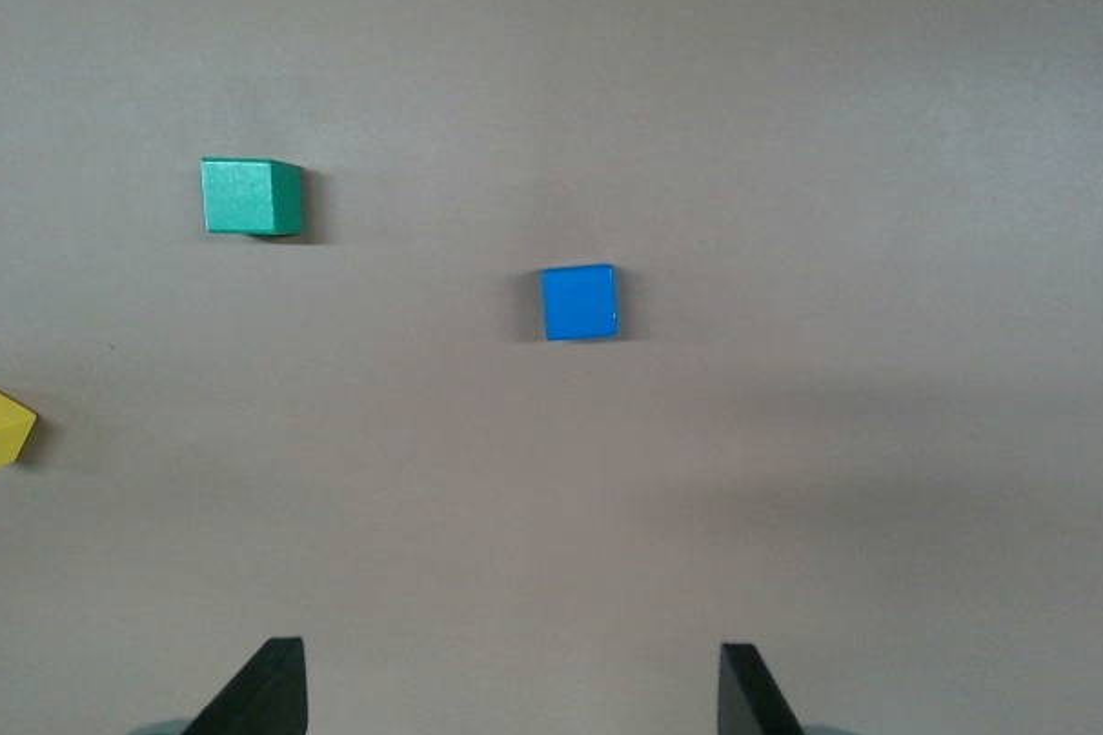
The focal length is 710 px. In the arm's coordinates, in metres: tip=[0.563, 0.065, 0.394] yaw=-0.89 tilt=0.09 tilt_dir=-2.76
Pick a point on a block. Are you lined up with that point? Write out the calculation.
Block: pixel (253, 195)
Spot straight below the gripper: (561, 375)
Gap right in the image ≈ -0.206 m
Gap up in the image ≈ 0.135 m
Image right, in the arm's axes = (cos(yaw), sin(yaw)) = (cos(-0.89), sin(-0.89)) = (0.629, -0.777)
Image up, in the arm's axes = (-sin(yaw), cos(yaw)) = (0.777, 0.629)
Move = gap right · image right + gap up · image up = -0.206 · (0.629, -0.777) + 0.135 · (0.777, 0.629) = (-0.025, 0.245) m
Target = tip + move = (0.563, 0.065) + (-0.025, 0.245) = (0.538, 0.310) m
Distance to move = √((-0.025)² + 0.245²) = 0.246 m
Lined up (within 0.02 m)? 0.246 ≥ 0.02, so no
